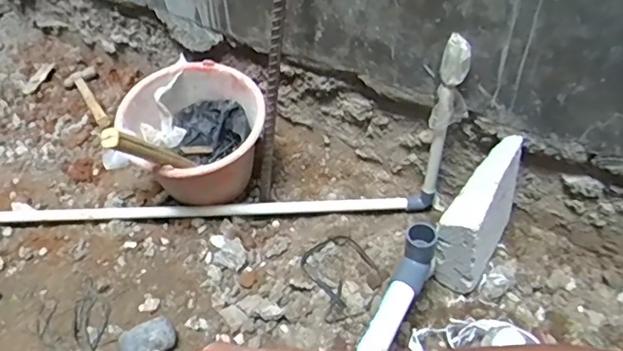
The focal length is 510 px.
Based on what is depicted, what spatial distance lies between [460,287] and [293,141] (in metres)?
0.511

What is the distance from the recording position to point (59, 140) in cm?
128.2

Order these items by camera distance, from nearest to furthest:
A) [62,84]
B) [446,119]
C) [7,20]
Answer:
[446,119], [62,84], [7,20]

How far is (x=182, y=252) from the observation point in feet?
3.494

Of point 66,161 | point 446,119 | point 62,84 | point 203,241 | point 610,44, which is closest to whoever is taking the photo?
point 610,44

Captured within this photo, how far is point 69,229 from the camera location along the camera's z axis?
1.088 meters

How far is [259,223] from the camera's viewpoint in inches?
43.84

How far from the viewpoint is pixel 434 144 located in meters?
1.004

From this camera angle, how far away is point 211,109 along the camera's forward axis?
1097 millimetres

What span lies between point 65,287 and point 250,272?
1.184 feet

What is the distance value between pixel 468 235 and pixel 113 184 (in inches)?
30.69

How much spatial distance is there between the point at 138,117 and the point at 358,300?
0.573 m

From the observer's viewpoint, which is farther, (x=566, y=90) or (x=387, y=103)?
(x=387, y=103)

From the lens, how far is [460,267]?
35.70 inches

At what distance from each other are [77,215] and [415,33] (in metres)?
0.782

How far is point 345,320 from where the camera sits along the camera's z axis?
0.946 meters

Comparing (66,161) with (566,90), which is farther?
(66,161)

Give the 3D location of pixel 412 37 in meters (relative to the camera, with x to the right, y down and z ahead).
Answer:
(0.173, -0.236, 0.881)

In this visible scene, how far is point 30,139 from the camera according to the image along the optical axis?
129.0 centimetres

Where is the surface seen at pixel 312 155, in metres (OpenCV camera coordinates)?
(0.003, -0.046, 1.207)

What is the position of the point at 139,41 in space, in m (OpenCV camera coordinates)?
(-0.447, -0.346, 1.330)

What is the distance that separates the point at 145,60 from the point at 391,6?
0.765 metres

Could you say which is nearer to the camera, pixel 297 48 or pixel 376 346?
pixel 376 346
